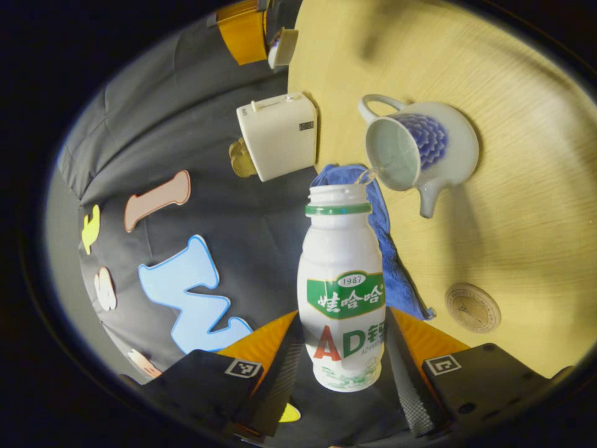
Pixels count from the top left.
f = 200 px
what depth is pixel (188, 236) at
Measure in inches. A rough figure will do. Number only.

22

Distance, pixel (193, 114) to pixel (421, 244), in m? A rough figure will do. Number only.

1.04

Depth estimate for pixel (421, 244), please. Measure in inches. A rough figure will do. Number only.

10

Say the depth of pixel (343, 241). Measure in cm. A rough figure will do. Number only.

10

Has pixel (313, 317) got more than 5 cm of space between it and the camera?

Yep.

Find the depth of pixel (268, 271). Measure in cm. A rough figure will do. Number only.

52

